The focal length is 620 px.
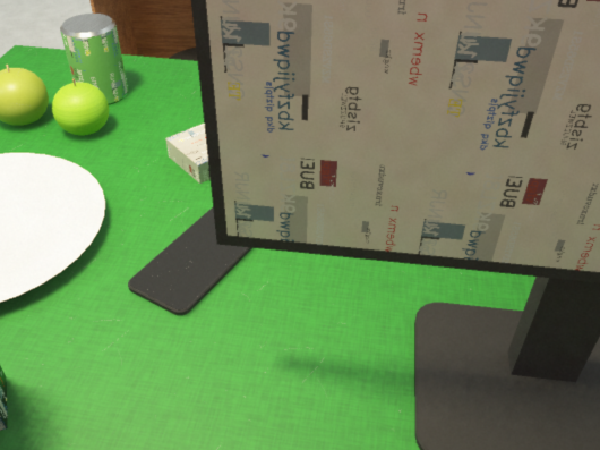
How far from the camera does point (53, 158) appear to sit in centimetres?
76.8

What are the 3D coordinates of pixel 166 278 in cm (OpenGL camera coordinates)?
(-13.5, -5.4, -62.8)

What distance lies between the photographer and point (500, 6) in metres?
0.33

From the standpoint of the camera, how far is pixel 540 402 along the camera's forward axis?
1.707 feet

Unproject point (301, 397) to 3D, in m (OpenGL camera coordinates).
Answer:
(0.001, -0.149, -0.533)

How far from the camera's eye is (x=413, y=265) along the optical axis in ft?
2.16

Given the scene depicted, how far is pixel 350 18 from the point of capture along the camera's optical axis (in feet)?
1.13

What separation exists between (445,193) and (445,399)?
202 millimetres

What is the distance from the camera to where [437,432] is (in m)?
0.50

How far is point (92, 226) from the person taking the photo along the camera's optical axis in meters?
0.67

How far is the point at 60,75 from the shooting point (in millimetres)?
970

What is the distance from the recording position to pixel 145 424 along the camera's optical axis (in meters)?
0.51

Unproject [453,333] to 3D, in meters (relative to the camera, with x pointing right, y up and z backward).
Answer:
(0.143, -0.101, -0.576)
